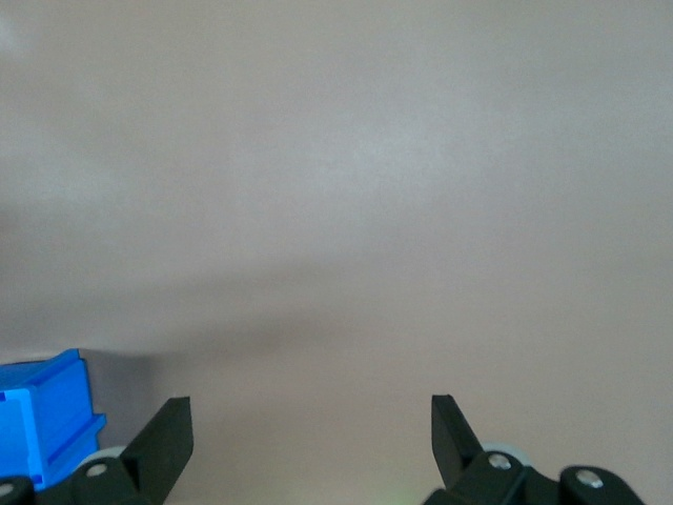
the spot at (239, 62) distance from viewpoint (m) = 0.62
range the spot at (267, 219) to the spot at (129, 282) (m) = 0.25
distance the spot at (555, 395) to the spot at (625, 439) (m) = 0.15
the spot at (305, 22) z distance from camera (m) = 0.61
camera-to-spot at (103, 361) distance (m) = 0.67
